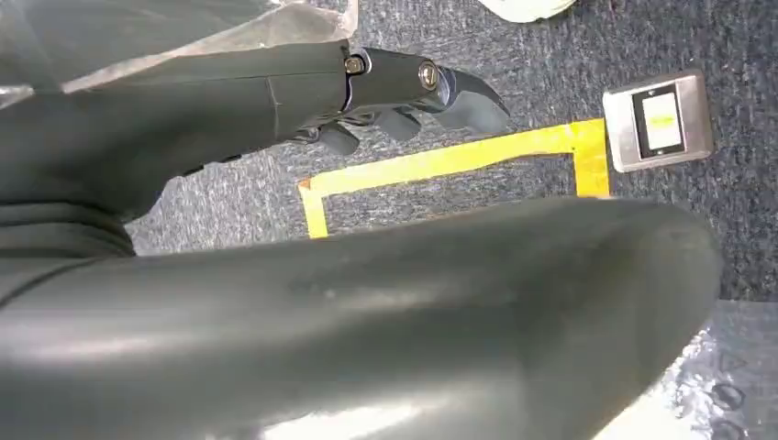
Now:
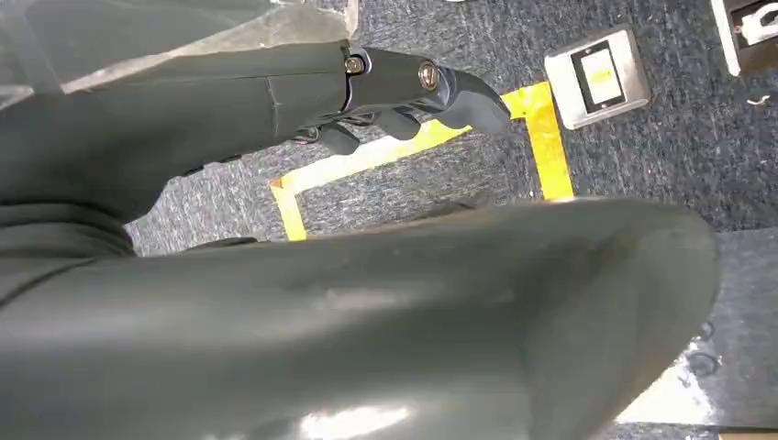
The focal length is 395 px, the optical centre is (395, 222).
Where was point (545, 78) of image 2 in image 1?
[600, 115]
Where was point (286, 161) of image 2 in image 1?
[317, 162]
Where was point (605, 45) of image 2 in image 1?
[672, 89]
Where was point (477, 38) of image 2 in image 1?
[533, 63]
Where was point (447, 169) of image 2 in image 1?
[483, 194]
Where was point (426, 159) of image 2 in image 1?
[462, 181]
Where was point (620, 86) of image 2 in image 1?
[681, 134]
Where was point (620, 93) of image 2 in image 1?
[680, 142]
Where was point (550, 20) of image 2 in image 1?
[615, 55]
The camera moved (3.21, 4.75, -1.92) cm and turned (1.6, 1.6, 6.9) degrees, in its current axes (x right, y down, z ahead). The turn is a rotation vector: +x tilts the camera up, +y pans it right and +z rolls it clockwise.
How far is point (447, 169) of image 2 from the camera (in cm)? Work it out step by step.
Same point in image 1: (483, 194)
Lens distortion: small
With the camera's turn undone = (483, 194) rotated by (-1.6, -1.6, -6.9) degrees = (468, 196)
Shift in y = 196 − 169 = 27 px
Pixels from centre = 196 − 222 = -26 px
Depth = (focal length × move down − pixels from centre × move ahead) / shift = (395 × 4.75 − (-26) × (-1.92)) / 27 = (1876.25 − 49.92) / 27 = 1826.33 / 27 = 67.6 cm
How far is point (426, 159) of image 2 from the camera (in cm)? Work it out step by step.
Same point in image 1: (462, 181)
Lens distortion: small
With the camera's turn undone = (462, 181) rotated by (-1.6, -1.6, -6.9) degrees = (446, 185)
Shift in y = 185 − 159 = 26 px
Pixels from centre = 185 − 222 = -37 px
Depth = (focal length × move down − pixels from centre × move ahead) / shift = (395 × 4.75 − (-37) × (-1.92)) / 26 = (1876.25 − 71.04) / 26 = 1805.21 / 26 = 69.4 cm
